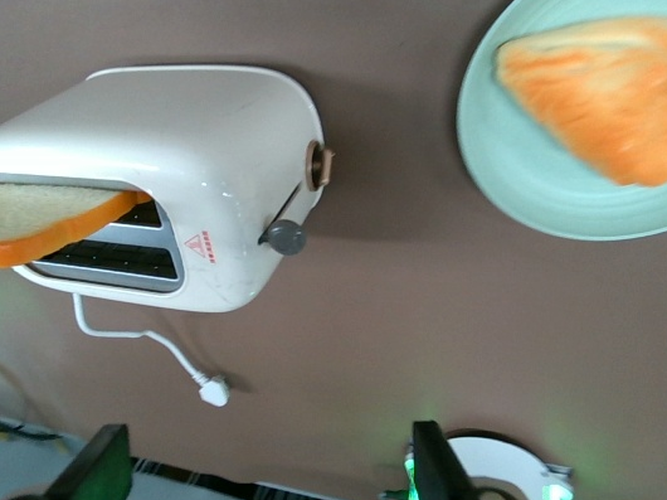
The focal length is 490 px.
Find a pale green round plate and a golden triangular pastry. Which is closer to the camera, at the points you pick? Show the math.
Pale green round plate: at (525, 173), depth ~ 36.6 cm
Golden triangular pastry: at (612, 85), depth ~ 28.3 cm
Comparison: 28.3 < 36.6
Closer to the camera: golden triangular pastry
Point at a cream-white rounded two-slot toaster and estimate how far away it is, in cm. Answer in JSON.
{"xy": [220, 141], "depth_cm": 28.5}
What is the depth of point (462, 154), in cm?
38.0
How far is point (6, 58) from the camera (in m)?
0.458
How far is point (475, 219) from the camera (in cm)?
41.1
